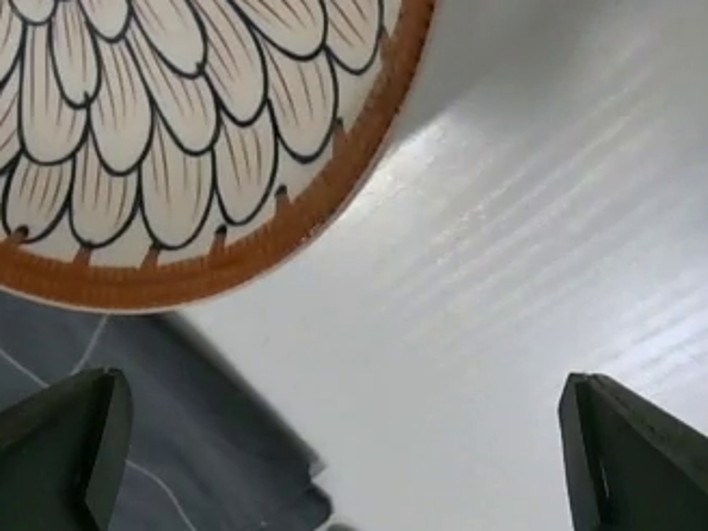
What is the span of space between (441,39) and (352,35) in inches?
0.92

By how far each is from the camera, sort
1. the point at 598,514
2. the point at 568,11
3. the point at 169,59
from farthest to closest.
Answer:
1. the point at 169,59
2. the point at 568,11
3. the point at 598,514

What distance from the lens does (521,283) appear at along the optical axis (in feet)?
0.66

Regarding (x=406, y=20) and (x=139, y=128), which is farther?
(x=139, y=128)

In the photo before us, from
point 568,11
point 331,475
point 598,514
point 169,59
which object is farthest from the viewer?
point 331,475

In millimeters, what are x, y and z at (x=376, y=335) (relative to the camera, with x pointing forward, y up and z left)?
(225, -19, -6)

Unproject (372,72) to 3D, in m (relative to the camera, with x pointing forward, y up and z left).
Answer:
(0.157, 0.036, -0.003)

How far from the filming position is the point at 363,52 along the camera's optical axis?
160 millimetres

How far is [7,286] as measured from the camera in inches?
8.44

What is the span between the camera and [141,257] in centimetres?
20.3

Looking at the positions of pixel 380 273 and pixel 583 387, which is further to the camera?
pixel 380 273

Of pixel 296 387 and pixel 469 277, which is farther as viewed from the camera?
pixel 296 387

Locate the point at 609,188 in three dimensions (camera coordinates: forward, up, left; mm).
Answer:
(179, 16, -55)

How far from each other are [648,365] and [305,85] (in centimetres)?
10.2

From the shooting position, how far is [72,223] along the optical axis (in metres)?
0.21

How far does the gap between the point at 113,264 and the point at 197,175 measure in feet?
0.10

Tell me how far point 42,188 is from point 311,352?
3.28 inches

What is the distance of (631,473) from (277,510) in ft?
0.56

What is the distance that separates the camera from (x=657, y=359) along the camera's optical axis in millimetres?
195

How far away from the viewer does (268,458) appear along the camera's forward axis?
0.26 metres

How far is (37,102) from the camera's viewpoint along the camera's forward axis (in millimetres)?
219

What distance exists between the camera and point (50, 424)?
12.2 cm

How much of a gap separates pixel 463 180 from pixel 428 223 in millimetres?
15
